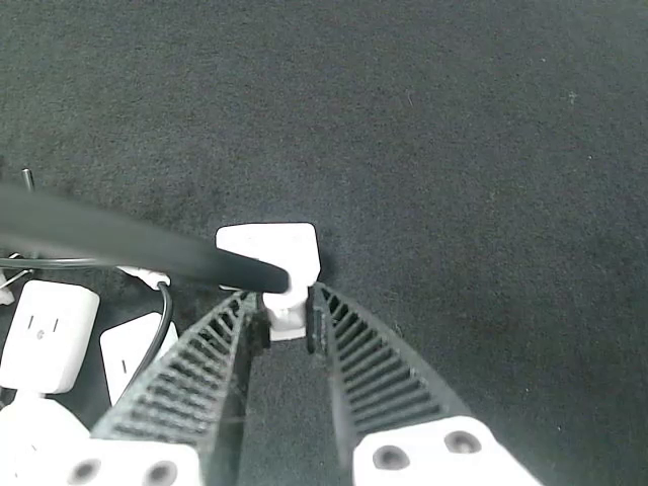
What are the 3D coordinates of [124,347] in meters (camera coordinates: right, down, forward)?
(-0.086, 0.049, 0.204)

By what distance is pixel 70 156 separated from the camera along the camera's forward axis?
0.906 feet

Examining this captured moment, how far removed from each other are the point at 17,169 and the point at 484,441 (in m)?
0.293

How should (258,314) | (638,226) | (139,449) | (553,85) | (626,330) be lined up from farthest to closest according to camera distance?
(553,85) → (638,226) → (626,330) → (258,314) → (139,449)

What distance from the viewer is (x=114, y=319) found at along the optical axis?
0.754ft

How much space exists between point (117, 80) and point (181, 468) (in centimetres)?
28.8

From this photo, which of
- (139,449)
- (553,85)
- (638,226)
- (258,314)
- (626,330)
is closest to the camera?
(139,449)

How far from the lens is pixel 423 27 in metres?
0.313

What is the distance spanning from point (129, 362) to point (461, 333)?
0.497 feet

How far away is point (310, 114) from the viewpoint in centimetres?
28.3

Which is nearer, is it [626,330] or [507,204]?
[626,330]

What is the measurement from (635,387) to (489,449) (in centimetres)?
17.3

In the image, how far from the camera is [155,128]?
0.929ft

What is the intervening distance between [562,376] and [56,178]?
287 mm

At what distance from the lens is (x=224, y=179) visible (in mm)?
264

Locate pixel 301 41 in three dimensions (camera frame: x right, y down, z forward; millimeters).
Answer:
(-11, -132, 312)

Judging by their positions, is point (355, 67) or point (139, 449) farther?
point (355, 67)

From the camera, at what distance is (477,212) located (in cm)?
24.8

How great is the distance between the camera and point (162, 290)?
0.221 m

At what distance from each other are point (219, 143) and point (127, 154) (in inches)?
2.16

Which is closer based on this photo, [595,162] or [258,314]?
[258,314]

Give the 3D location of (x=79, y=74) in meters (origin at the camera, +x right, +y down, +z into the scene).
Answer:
(-0.158, -0.107, 0.306)

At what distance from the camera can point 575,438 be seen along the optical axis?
0.197 metres
